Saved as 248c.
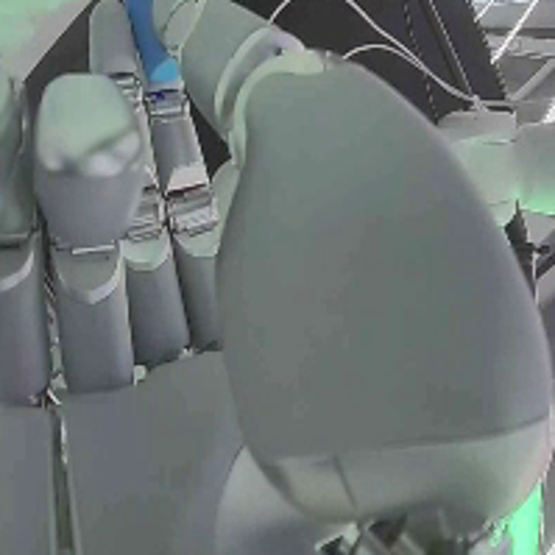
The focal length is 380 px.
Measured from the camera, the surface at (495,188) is 40 centimetres away.
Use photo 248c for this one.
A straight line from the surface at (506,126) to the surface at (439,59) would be 26 centimetres long.
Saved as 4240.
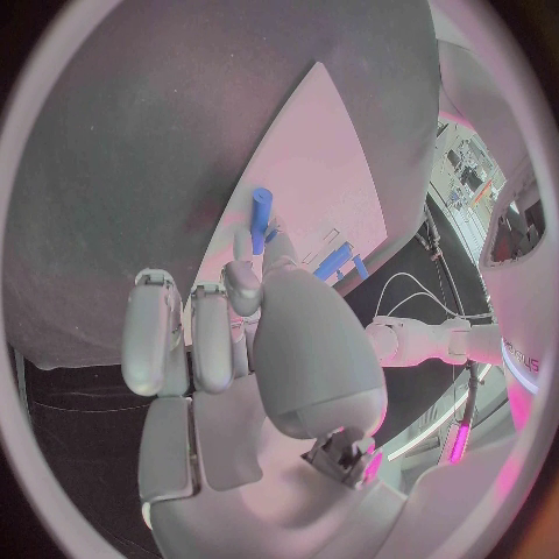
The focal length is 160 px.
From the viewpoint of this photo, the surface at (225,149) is 8 centimetres away.
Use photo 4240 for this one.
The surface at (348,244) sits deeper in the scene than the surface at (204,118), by 14 centimetres.
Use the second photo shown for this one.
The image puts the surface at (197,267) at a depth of 15 centimetres.
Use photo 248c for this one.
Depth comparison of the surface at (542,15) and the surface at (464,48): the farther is the surface at (542,15).
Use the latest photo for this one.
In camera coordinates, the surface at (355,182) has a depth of 14 centimetres.
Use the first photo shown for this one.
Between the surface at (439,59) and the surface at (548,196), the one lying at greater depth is the surface at (439,59).
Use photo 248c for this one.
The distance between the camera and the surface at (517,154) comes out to 38 centimetres.
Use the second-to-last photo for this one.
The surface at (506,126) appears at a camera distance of 39 centimetres.
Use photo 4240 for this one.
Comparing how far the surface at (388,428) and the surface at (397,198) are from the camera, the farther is the surface at (388,428).
